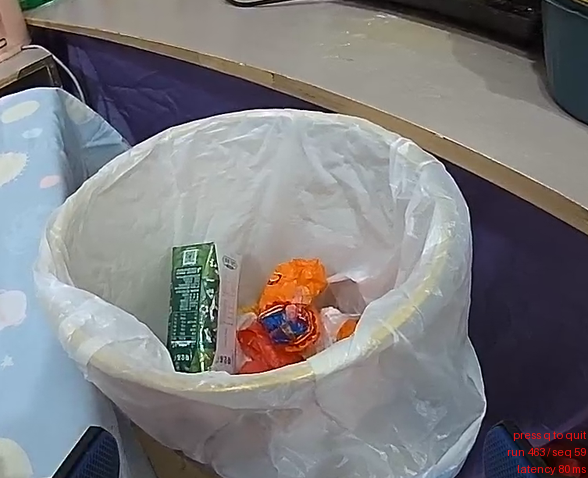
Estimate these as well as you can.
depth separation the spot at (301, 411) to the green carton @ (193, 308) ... 16.1 centimeters.
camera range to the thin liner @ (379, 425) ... 23.4 centimeters.
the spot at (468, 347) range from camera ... 25.5 centimeters.
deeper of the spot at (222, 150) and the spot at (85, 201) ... The spot at (222, 150).
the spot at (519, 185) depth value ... 28.0 centimeters.
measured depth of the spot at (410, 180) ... 30.9 centimeters.
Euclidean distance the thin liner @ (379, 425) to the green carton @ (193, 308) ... 18.6 centimeters.
